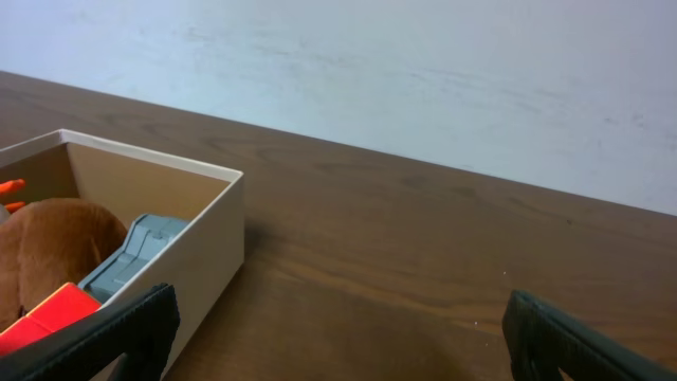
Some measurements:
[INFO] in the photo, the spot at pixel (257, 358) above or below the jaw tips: Below
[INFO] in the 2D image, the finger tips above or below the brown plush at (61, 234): Below
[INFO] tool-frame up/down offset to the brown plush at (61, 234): 49 mm down
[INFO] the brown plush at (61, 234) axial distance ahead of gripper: 119 mm
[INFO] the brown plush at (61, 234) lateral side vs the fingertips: Left
